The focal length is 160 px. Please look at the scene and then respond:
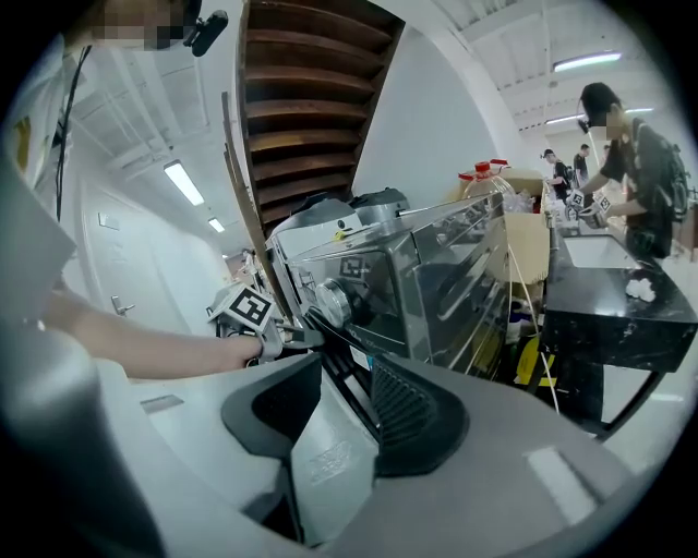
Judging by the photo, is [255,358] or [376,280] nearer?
[376,280]

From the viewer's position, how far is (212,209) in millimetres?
2813

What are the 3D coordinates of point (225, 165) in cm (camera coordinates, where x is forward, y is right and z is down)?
(182.9, -179.4, -164.3)

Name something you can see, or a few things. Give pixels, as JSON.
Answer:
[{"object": "person", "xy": [632, 165]}]

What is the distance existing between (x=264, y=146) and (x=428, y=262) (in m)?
1.51

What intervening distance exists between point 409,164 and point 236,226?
4.61 m

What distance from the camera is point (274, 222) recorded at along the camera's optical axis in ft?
5.92

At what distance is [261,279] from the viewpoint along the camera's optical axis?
4.30 m

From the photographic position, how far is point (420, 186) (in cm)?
130.2

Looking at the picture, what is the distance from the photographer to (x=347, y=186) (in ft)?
6.48

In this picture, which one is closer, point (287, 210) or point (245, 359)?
point (245, 359)

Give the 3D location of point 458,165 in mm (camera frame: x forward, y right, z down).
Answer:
(979, 859, -854)

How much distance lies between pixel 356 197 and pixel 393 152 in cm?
61.8

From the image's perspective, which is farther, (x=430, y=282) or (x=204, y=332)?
(x=204, y=332)

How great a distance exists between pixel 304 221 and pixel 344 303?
738 mm

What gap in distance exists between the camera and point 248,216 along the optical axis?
1.61 metres

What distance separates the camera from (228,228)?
3.91m

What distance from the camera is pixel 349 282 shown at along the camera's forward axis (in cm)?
17.9
